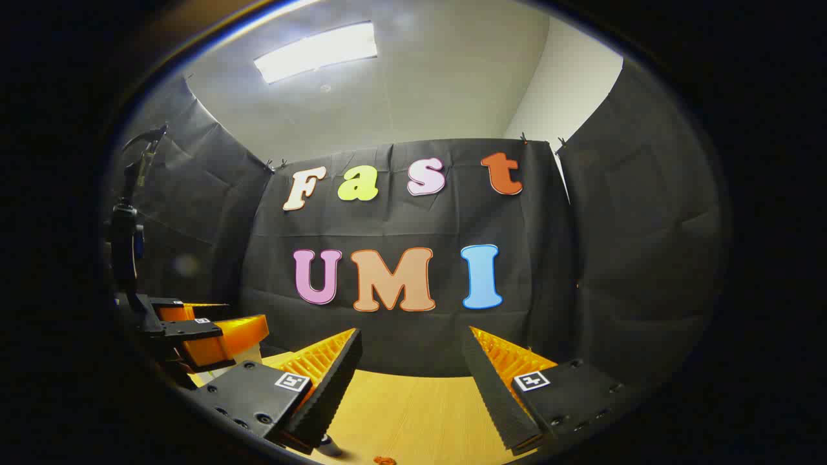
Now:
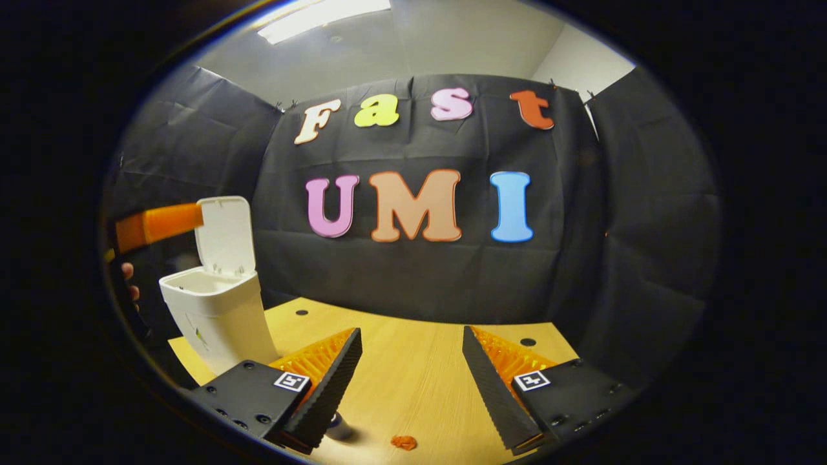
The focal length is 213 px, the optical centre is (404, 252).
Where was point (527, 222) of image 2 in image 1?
[496, 290]
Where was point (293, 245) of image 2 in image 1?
[281, 309]
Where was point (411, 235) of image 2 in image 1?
[389, 306]
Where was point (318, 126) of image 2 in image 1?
[305, 194]
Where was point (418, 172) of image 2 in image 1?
[394, 249]
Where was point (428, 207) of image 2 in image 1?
[404, 282]
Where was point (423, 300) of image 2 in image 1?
[402, 364]
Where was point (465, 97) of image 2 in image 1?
[439, 168]
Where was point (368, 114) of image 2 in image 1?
[350, 187]
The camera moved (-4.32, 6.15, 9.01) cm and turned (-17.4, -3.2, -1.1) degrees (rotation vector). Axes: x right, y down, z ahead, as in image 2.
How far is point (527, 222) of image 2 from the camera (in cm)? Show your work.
Same point in image 1: (496, 290)
Lens distortion: too large to triangulate
Estimated depth ≈ 70.2 cm
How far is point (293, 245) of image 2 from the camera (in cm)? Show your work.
Same point in image 1: (281, 309)
Lens distortion: too large to triangulate
Estimated depth ≈ 97.1 cm
